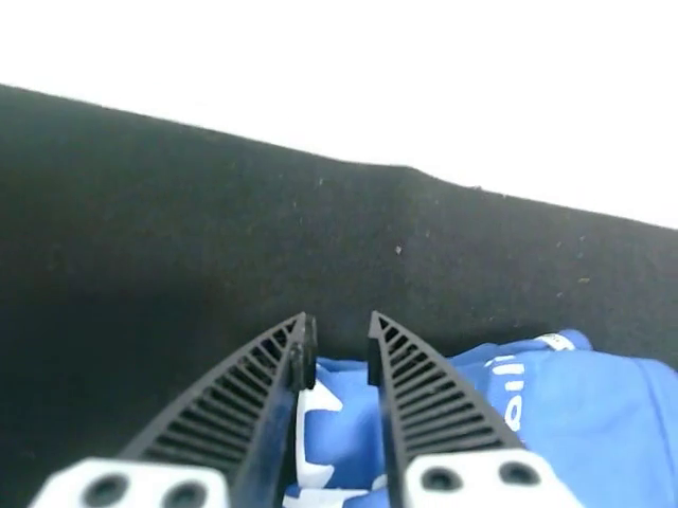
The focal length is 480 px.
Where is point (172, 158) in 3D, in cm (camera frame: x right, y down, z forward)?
(-8.8, -4.7, 23.6)

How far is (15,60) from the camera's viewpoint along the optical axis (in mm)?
238

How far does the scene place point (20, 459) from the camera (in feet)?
0.540

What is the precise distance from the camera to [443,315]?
0.750ft

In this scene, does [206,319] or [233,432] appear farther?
[206,319]

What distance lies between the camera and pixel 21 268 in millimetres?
195

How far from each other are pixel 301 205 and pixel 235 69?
0.086 metres

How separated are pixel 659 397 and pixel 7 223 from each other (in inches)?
11.24

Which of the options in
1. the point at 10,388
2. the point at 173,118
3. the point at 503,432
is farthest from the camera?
the point at 173,118

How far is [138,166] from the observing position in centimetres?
23.0

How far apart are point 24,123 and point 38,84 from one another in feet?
0.087

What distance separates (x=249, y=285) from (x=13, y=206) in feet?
0.349

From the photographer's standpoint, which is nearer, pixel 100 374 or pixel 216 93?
pixel 100 374

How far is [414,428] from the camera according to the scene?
0.090 meters

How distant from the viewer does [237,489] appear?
0.076 meters

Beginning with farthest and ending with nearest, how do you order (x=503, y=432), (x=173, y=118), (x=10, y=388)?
(x=173, y=118)
(x=10, y=388)
(x=503, y=432)

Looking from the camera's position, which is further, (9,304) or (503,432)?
(9,304)

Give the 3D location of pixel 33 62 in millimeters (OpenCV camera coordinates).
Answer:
(-160, -97, 240)

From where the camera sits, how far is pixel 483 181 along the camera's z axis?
278 mm

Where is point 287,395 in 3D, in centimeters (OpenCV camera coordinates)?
(-1.5, 3.3, 11.3)

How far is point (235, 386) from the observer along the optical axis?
101 mm

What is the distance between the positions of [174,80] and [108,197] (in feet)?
0.251

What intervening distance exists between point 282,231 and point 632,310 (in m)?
0.190
